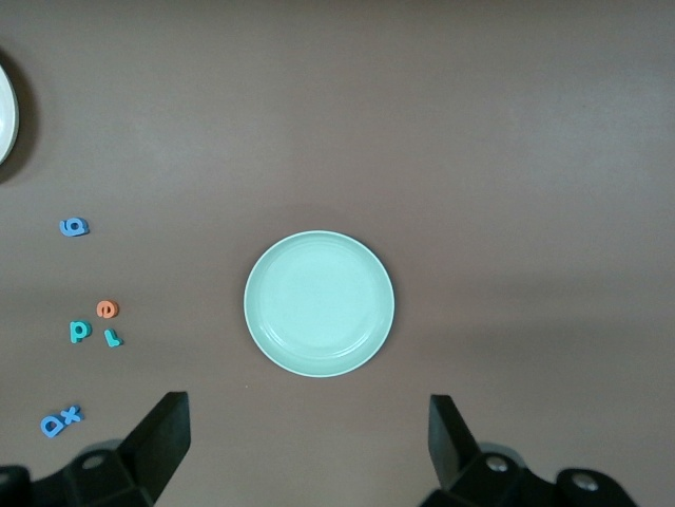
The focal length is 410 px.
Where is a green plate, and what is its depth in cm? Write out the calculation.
Position in the image: (320, 293)
Opposite edges: (244, 304), (393, 304)
Span in the image = 393 - 244 = 149 px
Real span ≈ 19.9 cm
Depth = focal length * real span / span in the image = 410 * 19.9 / 149 = 54.8 cm
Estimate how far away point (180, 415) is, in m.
0.143
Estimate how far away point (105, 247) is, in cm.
56.4
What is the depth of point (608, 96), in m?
0.512
